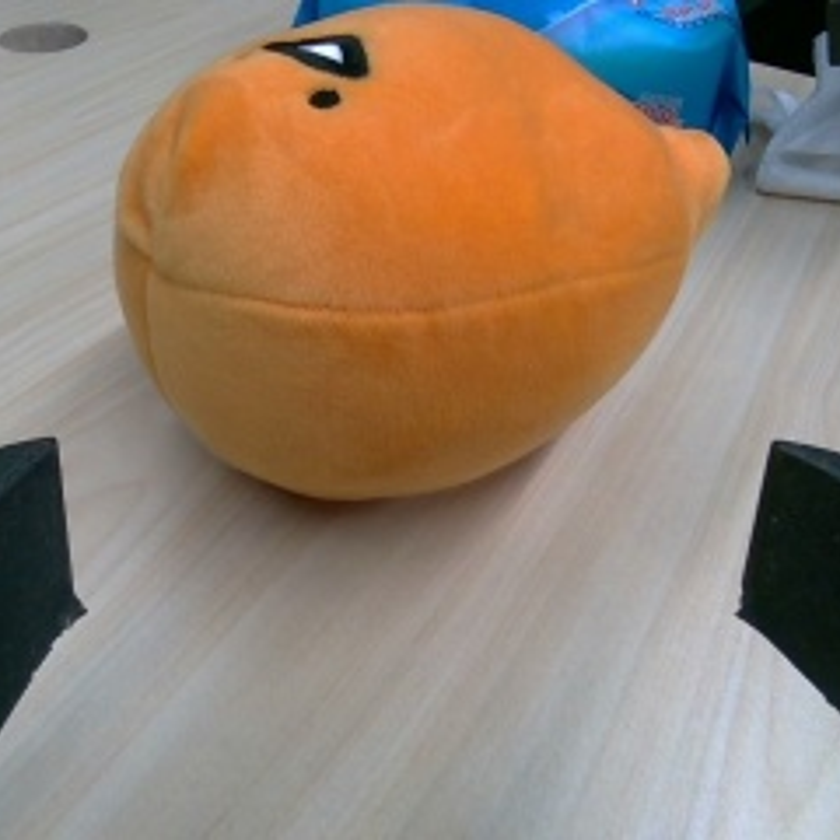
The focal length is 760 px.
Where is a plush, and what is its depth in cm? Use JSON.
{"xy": [404, 264], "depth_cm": 13.7}
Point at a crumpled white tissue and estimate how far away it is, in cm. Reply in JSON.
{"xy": [838, 134], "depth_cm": 33.0}
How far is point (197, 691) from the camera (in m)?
0.168
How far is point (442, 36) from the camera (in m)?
0.150
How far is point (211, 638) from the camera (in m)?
0.177
